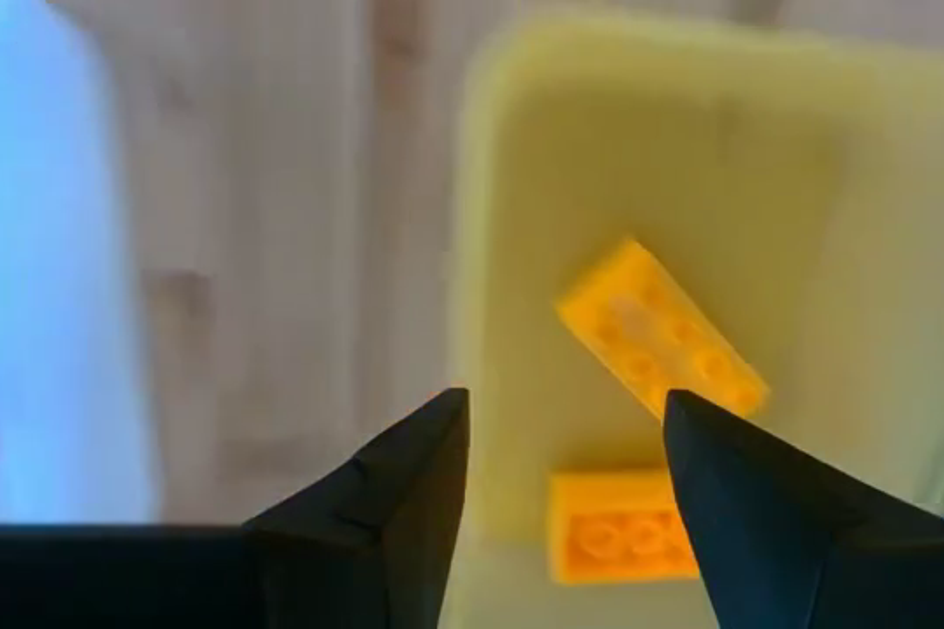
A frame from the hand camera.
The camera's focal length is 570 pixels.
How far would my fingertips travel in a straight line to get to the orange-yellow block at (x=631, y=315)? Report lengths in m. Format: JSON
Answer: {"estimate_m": 0.074}
